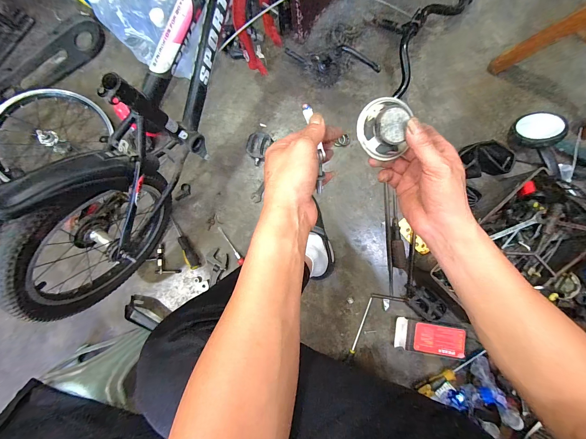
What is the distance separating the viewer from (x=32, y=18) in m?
0.847

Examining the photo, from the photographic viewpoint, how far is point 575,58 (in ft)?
2.245

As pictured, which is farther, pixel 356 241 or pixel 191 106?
pixel 356 241

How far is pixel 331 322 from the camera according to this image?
71.8 centimetres

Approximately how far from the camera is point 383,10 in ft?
2.414

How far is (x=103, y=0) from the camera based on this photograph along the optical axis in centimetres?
59.5

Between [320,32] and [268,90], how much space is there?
0.736 ft

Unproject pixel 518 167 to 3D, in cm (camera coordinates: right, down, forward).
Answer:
(59.3, -13.6, 68.0)

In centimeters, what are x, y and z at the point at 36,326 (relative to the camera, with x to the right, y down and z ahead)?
(-80.2, 33.5, 80.8)

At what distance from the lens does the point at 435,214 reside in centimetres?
29.5

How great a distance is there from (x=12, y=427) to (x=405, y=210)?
0.804 m

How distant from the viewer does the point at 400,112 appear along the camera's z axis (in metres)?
0.297

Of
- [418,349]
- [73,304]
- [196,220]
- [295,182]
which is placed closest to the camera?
[295,182]

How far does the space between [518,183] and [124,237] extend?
2.992 feet

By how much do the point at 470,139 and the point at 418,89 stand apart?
0.647 feet

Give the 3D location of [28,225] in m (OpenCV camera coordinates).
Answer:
(-0.410, 0.010, 0.400)

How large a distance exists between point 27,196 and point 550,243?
1064mm

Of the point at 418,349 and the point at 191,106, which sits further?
the point at 418,349

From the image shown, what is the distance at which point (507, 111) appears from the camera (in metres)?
0.714

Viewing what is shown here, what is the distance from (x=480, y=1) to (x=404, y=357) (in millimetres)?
982

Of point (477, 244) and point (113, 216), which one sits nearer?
point (477, 244)

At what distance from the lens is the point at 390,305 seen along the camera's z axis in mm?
704

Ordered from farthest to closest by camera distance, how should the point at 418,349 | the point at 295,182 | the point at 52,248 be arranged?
1. the point at 418,349
2. the point at 52,248
3. the point at 295,182
